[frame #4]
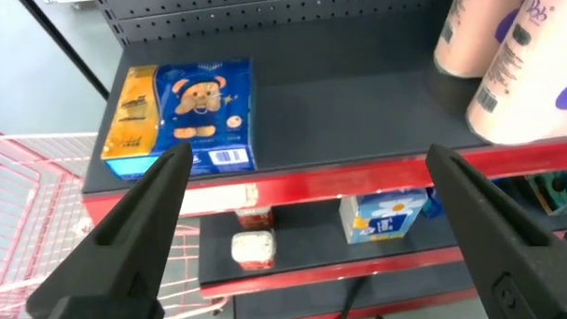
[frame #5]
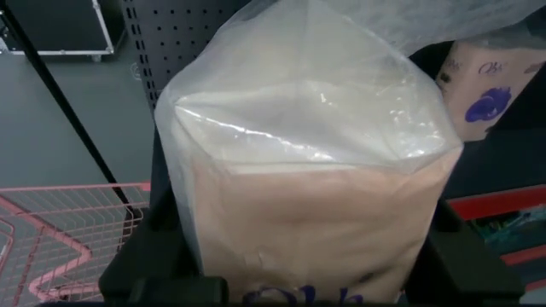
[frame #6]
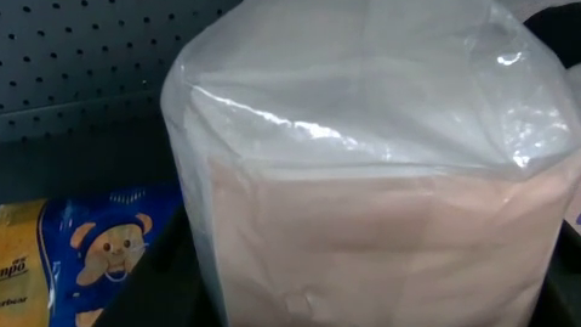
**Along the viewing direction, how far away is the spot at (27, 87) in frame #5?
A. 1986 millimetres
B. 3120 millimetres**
A

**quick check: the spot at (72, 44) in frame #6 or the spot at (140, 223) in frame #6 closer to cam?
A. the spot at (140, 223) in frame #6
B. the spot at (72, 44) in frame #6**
A

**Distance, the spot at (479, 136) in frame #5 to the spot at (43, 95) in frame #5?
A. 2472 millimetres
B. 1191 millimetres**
A

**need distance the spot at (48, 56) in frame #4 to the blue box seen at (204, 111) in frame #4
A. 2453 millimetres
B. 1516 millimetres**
A

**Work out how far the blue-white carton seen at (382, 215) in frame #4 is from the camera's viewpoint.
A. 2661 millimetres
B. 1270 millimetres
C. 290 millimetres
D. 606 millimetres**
D

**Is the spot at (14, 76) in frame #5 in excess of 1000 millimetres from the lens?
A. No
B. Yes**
B

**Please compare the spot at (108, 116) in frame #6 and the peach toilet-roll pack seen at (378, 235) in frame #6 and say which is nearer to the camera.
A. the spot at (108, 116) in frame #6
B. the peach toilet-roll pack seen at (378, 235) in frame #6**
B

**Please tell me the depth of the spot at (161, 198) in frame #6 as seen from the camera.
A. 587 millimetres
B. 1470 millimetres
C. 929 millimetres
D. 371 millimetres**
D

